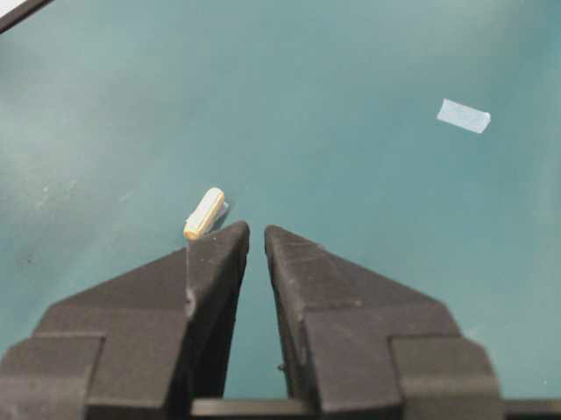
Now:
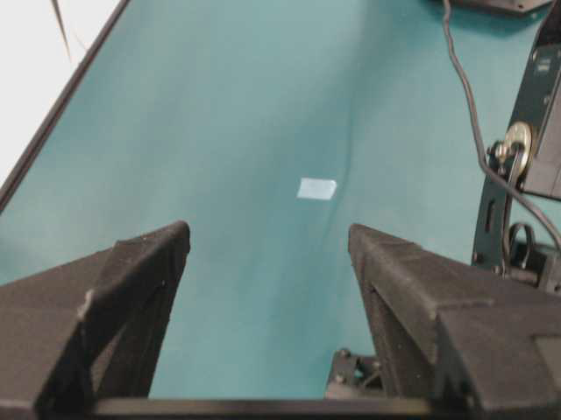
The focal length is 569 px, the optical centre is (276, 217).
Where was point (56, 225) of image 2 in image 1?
[82, 68]
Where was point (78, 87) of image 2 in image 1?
out of view
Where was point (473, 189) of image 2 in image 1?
out of view
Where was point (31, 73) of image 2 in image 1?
out of view
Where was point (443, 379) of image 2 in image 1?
on the gripper
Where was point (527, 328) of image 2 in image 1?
on the gripper
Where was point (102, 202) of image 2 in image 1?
[154, 60]
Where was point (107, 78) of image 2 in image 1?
out of view
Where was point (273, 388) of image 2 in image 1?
hidden
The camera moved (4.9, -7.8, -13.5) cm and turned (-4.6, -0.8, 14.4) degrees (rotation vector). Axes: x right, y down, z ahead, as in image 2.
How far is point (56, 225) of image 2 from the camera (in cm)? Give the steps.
Match in image 1: (82, 68)
Lens distortion: small
With the camera's turn undone = (82, 68) rotated by (4.6, 0.8, -14.4) degrees = (50, 73)
Parallax in y = 73 - 225 = -152 px
Pixels from centre = 73 - 217 = -144 px
Depth = (focal length × move down - pixels from centre × move ahead) / parallax = (569 × (-7.8) - (-144) × (-13.5)) / (-152) = (-4438.2 - 1944) / (-152) = -6382.2 / (-152) = 42.0 cm
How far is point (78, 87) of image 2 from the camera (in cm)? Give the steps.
Match in image 1: out of view, so can't triangulate
Estimated depth ≈ 48.9 cm
